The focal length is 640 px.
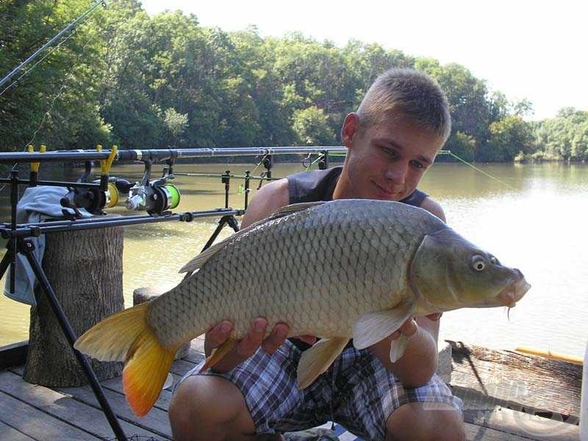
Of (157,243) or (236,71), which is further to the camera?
(236,71)

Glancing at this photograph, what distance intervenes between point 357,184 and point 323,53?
162ft

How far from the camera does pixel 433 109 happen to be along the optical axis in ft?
5.43

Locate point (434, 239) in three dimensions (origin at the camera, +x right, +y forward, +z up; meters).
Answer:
(0.25, 1.16, -0.04)

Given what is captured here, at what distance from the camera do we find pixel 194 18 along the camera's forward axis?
48.5 meters

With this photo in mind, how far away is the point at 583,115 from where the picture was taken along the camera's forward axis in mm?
55062

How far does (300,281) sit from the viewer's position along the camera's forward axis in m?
1.21

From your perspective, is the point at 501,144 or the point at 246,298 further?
the point at 501,144

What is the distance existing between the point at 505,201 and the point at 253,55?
3247 cm

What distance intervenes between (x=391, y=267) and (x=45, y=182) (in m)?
1.41

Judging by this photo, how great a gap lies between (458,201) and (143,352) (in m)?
18.8

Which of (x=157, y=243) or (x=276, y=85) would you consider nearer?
(x=157, y=243)

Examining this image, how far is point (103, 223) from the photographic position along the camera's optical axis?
2127 mm

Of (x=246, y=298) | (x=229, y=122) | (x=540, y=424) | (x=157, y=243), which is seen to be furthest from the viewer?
(x=229, y=122)

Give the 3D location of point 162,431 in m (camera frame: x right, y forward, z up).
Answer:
(-0.44, 2.11, -0.70)

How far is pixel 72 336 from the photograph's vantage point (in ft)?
6.15

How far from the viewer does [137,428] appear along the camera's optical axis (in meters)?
2.14

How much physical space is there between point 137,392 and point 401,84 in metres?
1.03

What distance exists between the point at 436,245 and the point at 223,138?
4067 centimetres

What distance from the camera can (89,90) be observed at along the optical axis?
2288 centimetres

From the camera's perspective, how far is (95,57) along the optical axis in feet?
74.6

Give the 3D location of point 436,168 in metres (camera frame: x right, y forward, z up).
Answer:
(8.20, 36.66, 2.97)

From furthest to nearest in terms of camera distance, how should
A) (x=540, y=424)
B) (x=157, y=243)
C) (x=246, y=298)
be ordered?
(x=157, y=243), (x=540, y=424), (x=246, y=298)
